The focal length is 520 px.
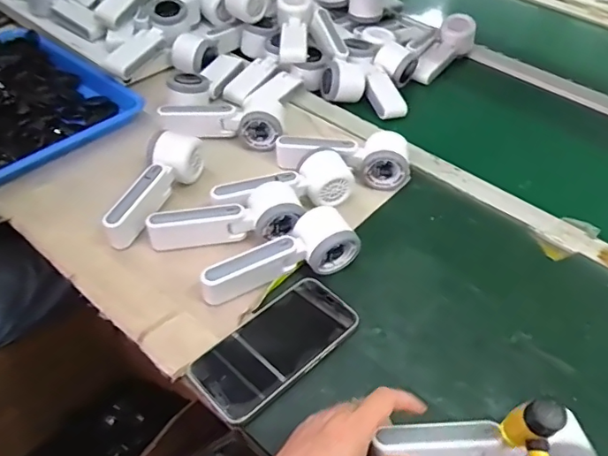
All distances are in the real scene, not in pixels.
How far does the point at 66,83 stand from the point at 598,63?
1145 mm

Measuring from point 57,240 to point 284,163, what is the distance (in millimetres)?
283

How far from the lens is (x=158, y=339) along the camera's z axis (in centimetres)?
49.5

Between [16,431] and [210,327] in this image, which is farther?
[16,431]

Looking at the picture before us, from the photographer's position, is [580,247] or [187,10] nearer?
[580,247]

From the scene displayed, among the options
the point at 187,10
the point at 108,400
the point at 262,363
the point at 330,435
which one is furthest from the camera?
the point at 108,400

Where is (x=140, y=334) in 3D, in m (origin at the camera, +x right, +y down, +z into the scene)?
(-0.158, 0.102, 0.497)

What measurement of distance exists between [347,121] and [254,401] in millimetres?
491

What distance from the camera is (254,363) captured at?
0.469 m

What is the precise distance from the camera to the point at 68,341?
36.19 inches

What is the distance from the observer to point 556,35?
48.29 inches

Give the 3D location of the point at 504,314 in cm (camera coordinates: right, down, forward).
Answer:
(21.0, 9.0, 54.3)

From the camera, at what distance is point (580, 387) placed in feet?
1.578

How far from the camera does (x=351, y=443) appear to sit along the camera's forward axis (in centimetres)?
36.4

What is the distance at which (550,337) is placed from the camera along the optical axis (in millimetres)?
522

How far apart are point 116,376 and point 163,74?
1.920ft

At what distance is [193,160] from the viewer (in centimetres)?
63.0

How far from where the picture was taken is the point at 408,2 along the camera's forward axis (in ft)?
4.280

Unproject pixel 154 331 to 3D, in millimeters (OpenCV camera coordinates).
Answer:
(-145, 100, 500)

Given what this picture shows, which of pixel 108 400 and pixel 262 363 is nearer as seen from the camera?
pixel 262 363

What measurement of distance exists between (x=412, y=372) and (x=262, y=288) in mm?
169

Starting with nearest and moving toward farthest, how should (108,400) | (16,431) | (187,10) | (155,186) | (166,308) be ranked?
(166,308) → (155,186) → (187,10) → (16,431) → (108,400)

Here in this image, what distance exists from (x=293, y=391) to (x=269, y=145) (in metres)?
0.353
